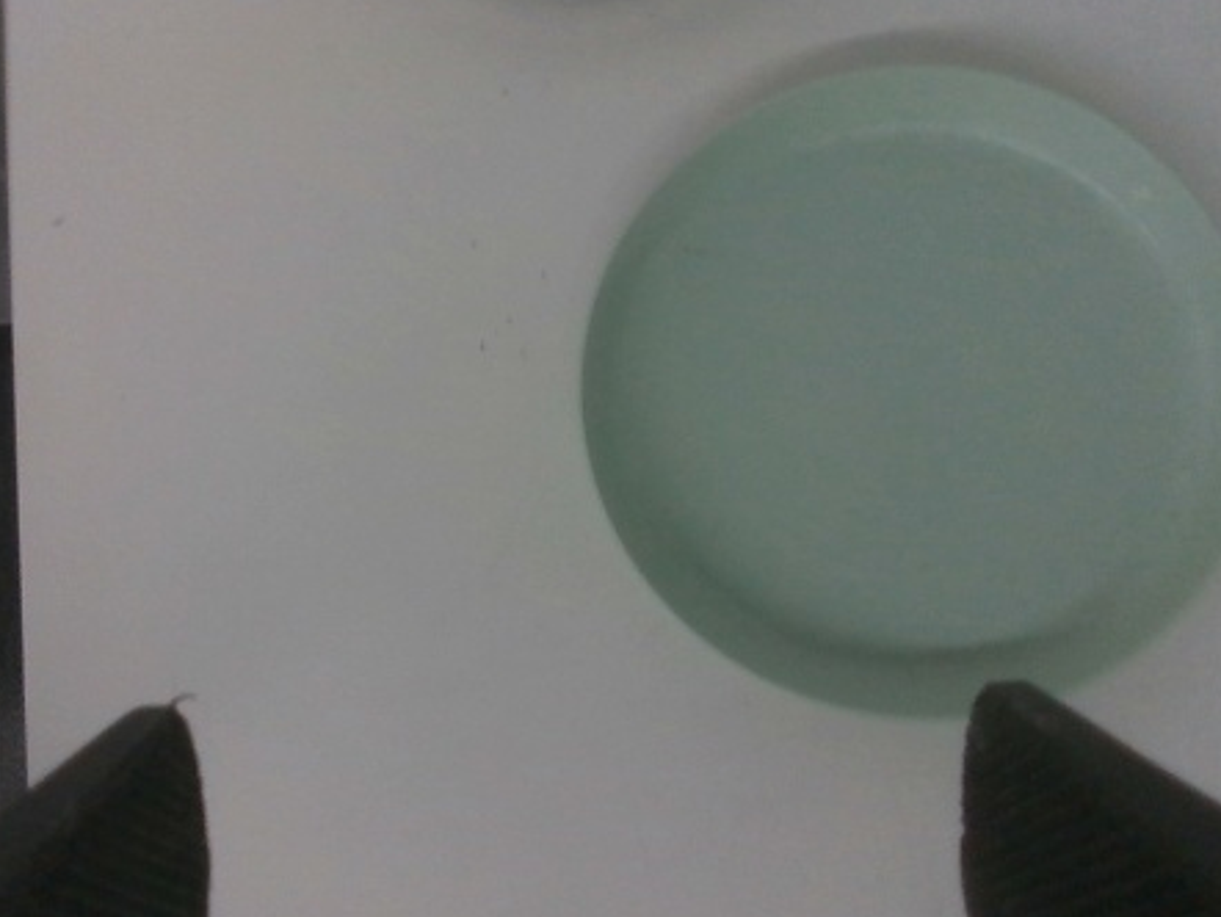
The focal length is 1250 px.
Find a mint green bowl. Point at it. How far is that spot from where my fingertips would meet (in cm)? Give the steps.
Where the fingertips would meet: at (582, 793), depth ≈ 11.9 cm
Mint green bowl: at (926, 385), depth ≈ 37.0 cm
Ahead = object depth − fingertip depth = 37.0 − 11.9 = 25.1 cm
Right of the fingertips ≈ 11.0 cm
Down from the fingertips ≈ -5.5 cm
Straight-line distance = √(ahead² + right² + down²) = √(25.1² + 11.0² + (-5.5)²) = 28.0 cm
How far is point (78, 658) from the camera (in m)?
0.395
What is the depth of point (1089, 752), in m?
0.099
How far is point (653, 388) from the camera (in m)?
0.382
